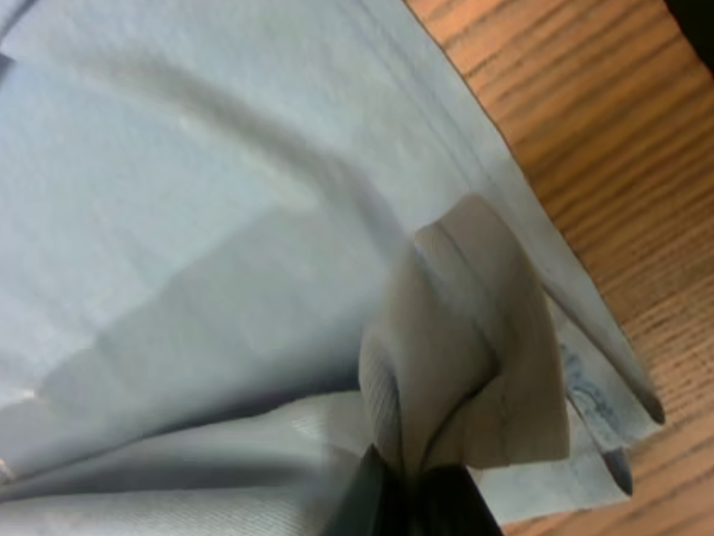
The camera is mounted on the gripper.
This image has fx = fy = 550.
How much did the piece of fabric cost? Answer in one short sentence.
I can't tell its price from the photo.

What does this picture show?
A dark gripper at the bottom edge holds a bunched-up fold of pale grey-blue fabric that is spread over a surface with brown wood grain.

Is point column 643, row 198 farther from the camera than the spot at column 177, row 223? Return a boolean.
False

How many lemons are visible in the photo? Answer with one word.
Zero

